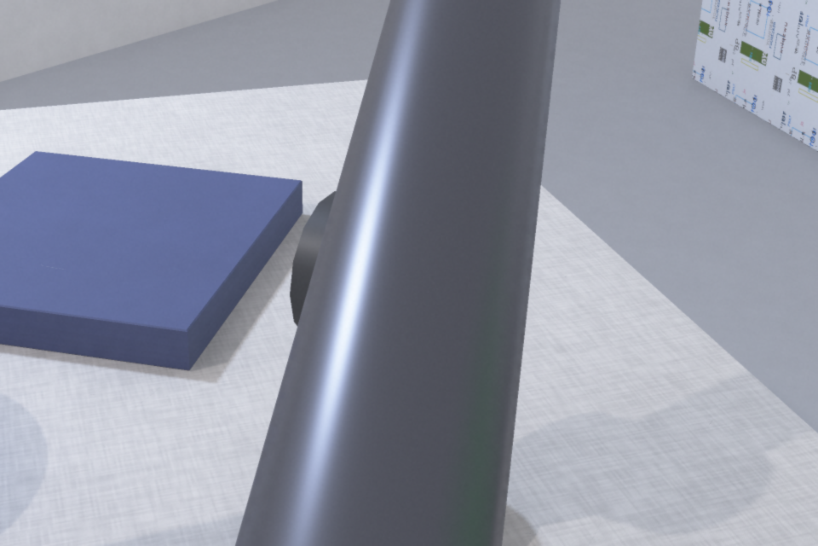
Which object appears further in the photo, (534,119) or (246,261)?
(246,261)

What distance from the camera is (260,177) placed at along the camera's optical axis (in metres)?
0.867

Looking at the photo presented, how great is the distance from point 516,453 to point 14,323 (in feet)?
0.959

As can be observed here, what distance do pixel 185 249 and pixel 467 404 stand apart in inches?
21.68

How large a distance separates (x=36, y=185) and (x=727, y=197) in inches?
85.57

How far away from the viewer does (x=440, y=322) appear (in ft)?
0.793

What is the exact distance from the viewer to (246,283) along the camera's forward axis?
76.6cm

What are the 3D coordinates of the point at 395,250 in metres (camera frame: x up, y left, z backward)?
(0.005, 0.003, -0.254)

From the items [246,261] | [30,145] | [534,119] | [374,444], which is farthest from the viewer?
[30,145]

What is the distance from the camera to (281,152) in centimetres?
98.0

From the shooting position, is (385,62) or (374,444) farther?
(385,62)

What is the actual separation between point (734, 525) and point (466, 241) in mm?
367

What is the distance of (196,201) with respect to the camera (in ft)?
2.708

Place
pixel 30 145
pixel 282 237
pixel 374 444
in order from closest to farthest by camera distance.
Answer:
pixel 374 444, pixel 282 237, pixel 30 145

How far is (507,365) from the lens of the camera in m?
0.249

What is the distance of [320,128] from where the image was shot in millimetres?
1031

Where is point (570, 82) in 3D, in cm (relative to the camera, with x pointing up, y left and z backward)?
(53.9, -45.7, -349.1)

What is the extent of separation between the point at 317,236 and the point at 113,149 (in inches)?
20.57

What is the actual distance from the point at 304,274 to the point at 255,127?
551 mm

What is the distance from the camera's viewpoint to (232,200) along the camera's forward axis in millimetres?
830

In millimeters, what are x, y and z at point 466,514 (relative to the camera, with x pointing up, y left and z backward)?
(-43, -10, -218)

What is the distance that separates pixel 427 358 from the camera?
234 mm

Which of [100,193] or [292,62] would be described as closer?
[100,193]
